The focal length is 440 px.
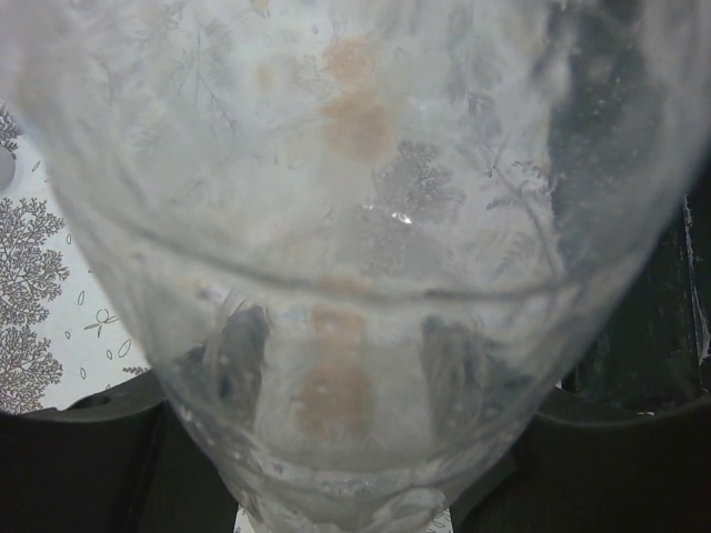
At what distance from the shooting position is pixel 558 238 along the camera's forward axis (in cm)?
23.5

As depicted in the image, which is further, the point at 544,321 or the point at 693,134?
the point at 693,134

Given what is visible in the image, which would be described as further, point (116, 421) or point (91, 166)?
point (91, 166)

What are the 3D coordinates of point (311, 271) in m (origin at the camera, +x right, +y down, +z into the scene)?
(-0.019, 0.001, 0.234)

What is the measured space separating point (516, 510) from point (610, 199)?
225 mm

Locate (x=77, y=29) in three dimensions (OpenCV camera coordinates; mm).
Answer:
(-154, -138, 246)

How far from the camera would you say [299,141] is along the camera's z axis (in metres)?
0.242

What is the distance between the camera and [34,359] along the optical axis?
8.55 inches

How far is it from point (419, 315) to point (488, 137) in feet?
0.360

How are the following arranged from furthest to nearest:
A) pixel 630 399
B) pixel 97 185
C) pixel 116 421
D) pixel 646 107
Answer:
pixel 646 107, pixel 97 185, pixel 630 399, pixel 116 421

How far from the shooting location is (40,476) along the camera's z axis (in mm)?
48

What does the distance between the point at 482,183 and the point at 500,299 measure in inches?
2.52

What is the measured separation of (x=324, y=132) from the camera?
0.796ft

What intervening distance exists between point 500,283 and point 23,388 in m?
0.247

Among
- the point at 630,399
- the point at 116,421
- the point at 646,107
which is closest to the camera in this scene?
the point at 116,421

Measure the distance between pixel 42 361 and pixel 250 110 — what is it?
0.170 m

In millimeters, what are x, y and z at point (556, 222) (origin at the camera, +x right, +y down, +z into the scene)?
(115, -26, 237)

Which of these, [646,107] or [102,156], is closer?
[102,156]

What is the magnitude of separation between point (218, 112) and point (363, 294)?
0.432 ft

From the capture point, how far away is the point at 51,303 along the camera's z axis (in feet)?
0.730

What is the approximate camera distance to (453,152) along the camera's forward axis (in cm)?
24.2

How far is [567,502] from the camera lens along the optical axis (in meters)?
0.061

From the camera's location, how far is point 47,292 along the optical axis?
0.733ft
